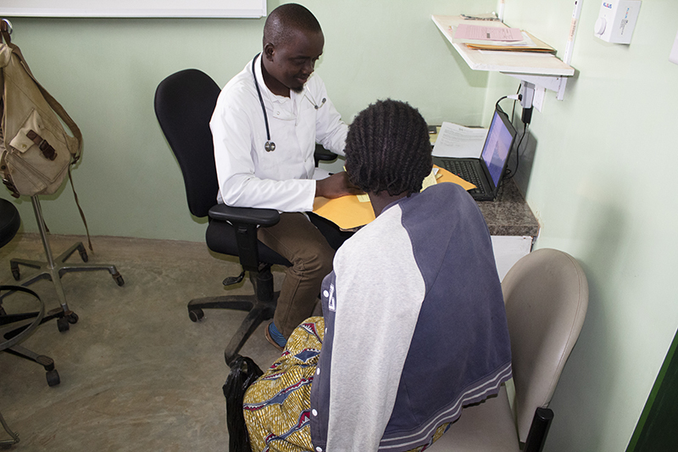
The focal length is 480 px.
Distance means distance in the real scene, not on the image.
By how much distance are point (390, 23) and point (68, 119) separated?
149 centimetres

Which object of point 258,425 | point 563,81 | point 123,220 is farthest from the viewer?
point 123,220

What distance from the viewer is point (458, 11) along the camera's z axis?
2.06 m

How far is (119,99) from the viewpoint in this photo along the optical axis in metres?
2.39

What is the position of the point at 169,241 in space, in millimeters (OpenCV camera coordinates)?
(-971, 88, 2742)

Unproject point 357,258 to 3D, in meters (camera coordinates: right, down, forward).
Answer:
(0.03, 0.05, 0.81)

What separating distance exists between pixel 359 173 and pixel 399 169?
0.08m

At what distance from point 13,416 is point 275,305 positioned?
1.04m

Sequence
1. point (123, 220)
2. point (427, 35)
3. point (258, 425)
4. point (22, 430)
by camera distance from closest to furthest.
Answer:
point (258, 425), point (22, 430), point (427, 35), point (123, 220)

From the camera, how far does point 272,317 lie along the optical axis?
214 cm

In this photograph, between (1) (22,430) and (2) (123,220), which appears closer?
(1) (22,430)

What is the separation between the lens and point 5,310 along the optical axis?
2.25 metres

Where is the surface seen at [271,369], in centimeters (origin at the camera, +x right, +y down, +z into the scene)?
(-17, 37, 122)

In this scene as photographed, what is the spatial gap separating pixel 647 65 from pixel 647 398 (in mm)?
645

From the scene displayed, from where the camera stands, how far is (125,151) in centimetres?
252

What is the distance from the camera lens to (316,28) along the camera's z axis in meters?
1.53

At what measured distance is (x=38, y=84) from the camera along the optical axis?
1.93 m

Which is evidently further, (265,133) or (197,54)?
(197,54)

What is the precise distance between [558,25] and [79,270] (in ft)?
7.63

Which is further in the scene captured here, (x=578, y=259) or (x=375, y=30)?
(x=375, y=30)

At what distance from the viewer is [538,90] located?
152 centimetres

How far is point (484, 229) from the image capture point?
37.8 inches

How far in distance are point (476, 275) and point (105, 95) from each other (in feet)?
7.19
